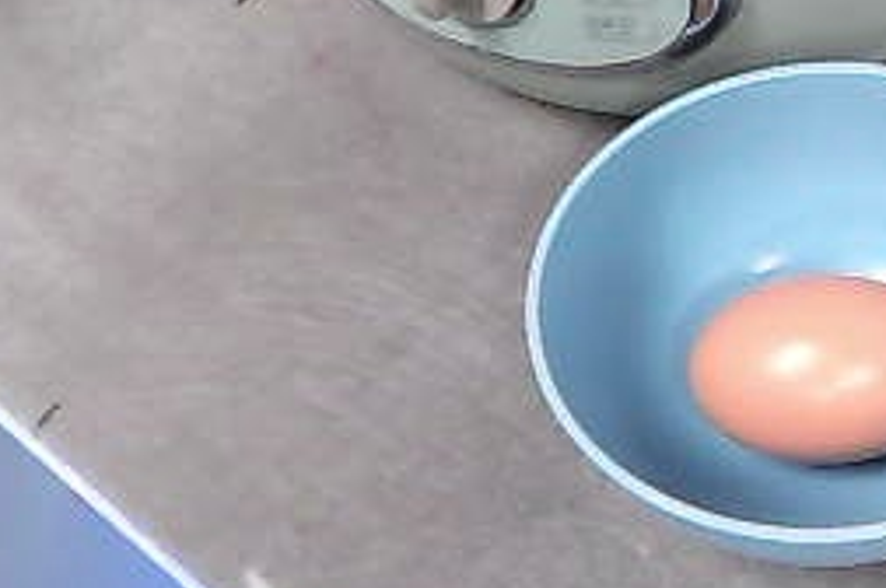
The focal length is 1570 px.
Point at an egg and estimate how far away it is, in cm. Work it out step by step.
Pixel: (817, 369)
Edge pixels: (802, 461), (848, 278)
Apparent size = sqrt((848 - 802)^2 + (461 - 278)^2) = 189 px
Real size ≈ 4.2 cm
Depth = focal length * real size / apparent size = 1570 * 4.2 / 189 = 34.9 cm
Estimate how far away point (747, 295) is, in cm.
36.6
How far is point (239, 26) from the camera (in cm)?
51.3
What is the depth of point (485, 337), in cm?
42.5
